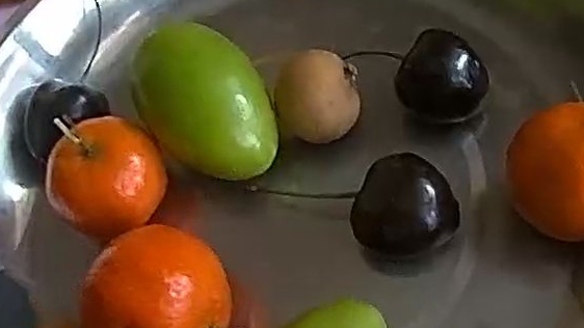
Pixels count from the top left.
Q1. Which is the more compact object in reality, the dark cherry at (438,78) or the green mango-shaped fruit at (202,97)?
A) the dark cherry
B) the green mango-shaped fruit
A1. A

Q2. To get the dark cherry over to the green mango-shaped fruit at (202,97), would it have to go right or left in the image?
A) left
B) right
A2. A

